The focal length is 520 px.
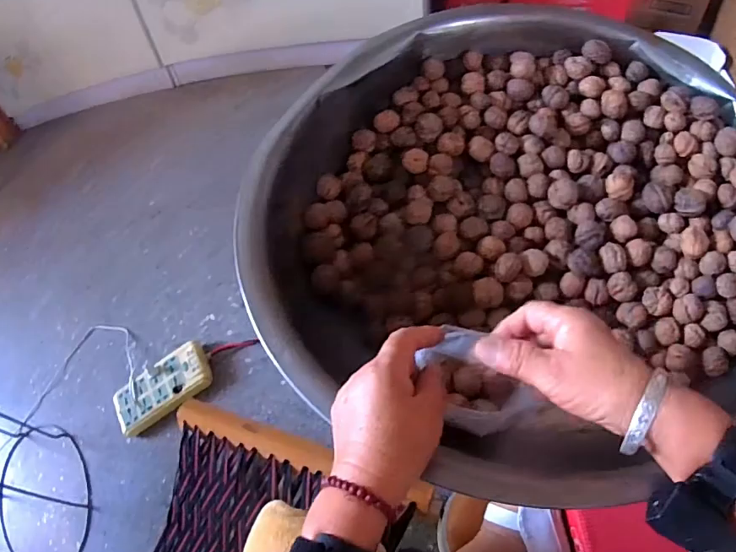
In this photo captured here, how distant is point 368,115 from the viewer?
698mm

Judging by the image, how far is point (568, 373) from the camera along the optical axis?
0.311m

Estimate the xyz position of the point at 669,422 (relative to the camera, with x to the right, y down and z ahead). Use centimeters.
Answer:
(18.4, 8.8, 27.1)

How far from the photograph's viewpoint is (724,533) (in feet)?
0.811

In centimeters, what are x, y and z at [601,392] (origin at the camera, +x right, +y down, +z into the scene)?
(14.5, 7.2, 29.6)

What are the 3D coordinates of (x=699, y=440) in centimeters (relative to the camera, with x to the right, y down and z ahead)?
(20.3, 9.9, 26.3)

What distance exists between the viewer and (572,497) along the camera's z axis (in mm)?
346

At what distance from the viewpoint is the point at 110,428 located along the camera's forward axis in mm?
995

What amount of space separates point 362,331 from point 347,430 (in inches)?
9.04

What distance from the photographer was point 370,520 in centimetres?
30.0

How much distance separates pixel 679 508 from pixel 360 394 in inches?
8.87

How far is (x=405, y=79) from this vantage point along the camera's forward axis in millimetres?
691

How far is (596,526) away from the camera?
447 mm

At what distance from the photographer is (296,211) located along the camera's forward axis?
62.5 cm
